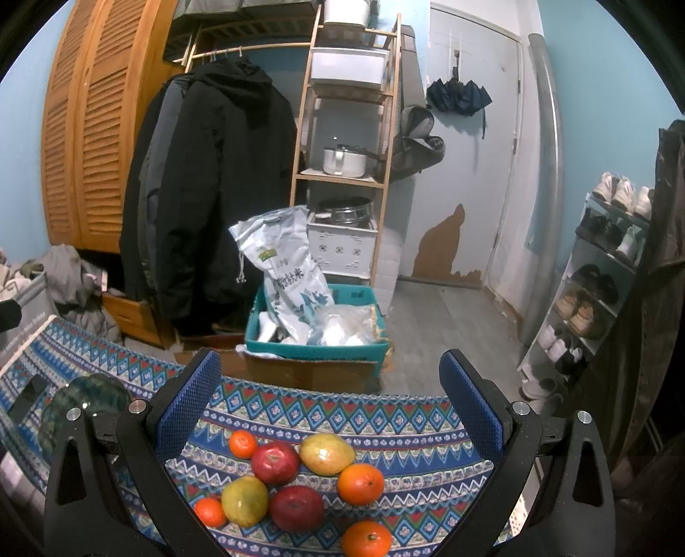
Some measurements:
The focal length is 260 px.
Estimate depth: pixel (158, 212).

It's roughly 56.9 centimeters from the lens.

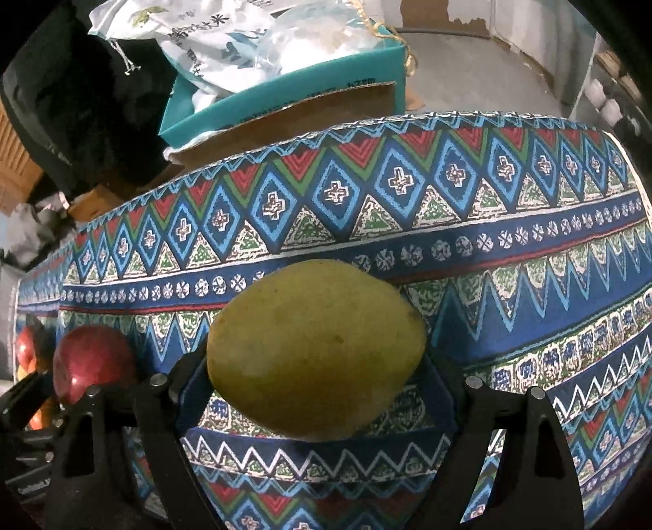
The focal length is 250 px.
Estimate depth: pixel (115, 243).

It's roughly 17.2 centimeters from the lens.

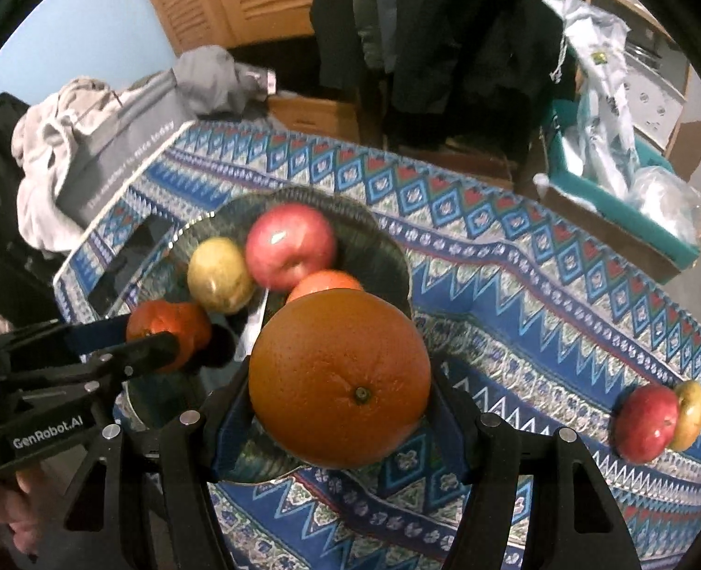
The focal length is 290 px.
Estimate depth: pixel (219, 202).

It's roughly 32.4 centimeters from the lens.

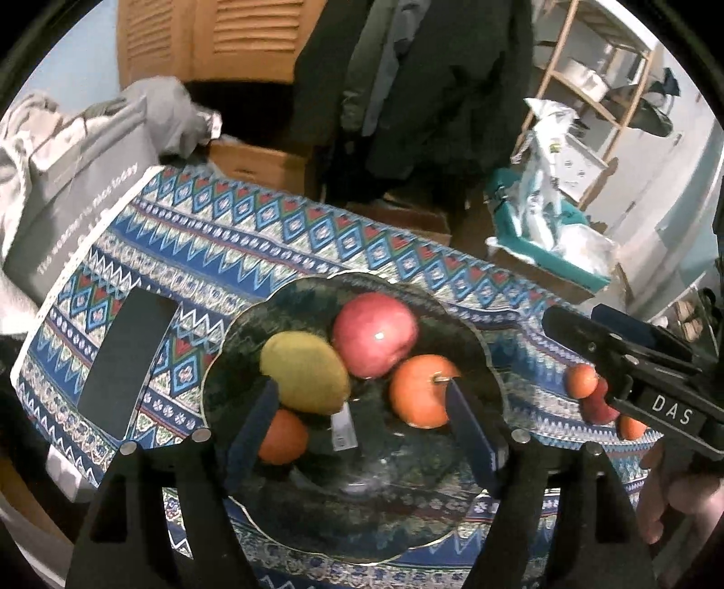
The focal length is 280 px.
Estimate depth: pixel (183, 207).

It's roughly 30.4 centimeters from the lens.

